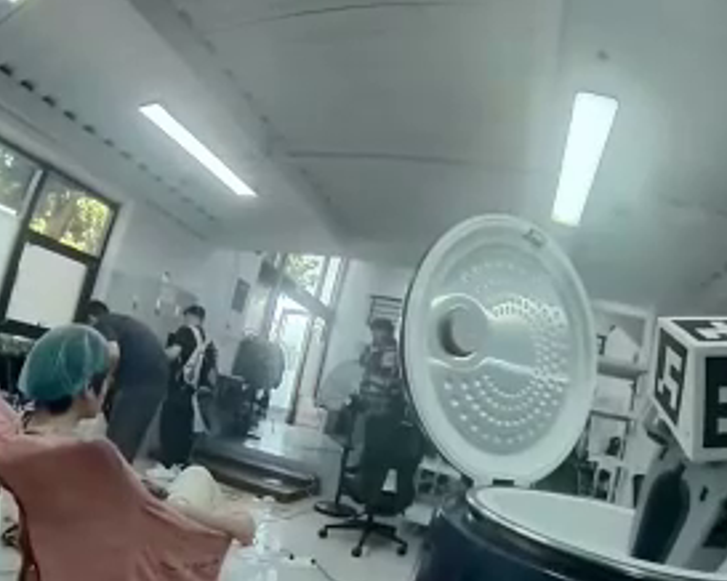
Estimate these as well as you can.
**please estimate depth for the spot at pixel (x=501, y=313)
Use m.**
0.384m.

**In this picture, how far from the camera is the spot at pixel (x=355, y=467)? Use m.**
2.635m.

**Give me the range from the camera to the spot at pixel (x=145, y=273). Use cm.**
423.3cm.

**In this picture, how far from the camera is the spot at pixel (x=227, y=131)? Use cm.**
302.2cm.

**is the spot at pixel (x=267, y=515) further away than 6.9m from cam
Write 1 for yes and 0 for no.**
0

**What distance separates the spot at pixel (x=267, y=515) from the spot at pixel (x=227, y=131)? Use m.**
2.898m.

